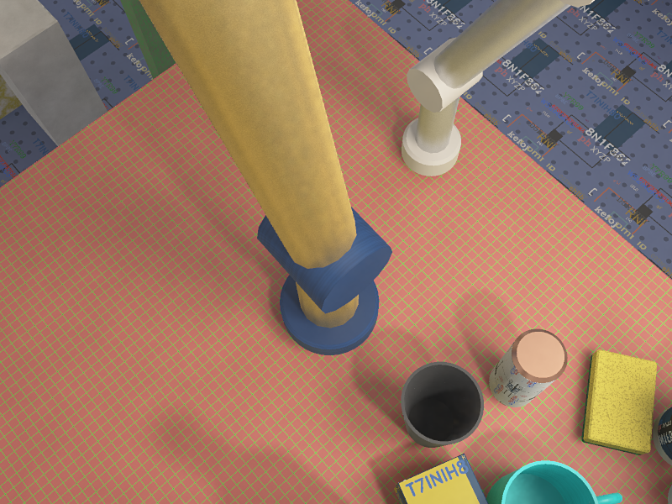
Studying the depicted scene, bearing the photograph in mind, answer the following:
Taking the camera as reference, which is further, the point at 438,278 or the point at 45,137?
the point at 45,137

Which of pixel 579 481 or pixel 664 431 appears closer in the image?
pixel 579 481

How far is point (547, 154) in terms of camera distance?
190.3 cm

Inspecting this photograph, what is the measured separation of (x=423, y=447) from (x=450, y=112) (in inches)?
14.58

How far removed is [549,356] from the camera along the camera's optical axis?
69.8 cm

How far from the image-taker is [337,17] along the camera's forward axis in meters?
1.02

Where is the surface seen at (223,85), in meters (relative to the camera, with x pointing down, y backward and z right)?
(-0.079, -0.346, -0.053)

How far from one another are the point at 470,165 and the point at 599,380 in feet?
1.00

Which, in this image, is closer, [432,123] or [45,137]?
[432,123]

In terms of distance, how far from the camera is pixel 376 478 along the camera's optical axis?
0.79m

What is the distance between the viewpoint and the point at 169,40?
32.3cm

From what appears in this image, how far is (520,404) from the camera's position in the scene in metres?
0.79

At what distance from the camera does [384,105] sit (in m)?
0.97

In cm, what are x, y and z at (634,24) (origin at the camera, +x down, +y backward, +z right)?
(-63.5, -205.4, 83.5)

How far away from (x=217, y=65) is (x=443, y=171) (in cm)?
61.6

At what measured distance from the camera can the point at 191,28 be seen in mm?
304

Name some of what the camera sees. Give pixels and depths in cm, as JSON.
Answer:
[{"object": "cup", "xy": [441, 404], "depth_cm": 81.2}, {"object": "sponge", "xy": [620, 402], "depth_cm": 78.7}]

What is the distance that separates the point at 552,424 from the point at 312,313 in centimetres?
29.1
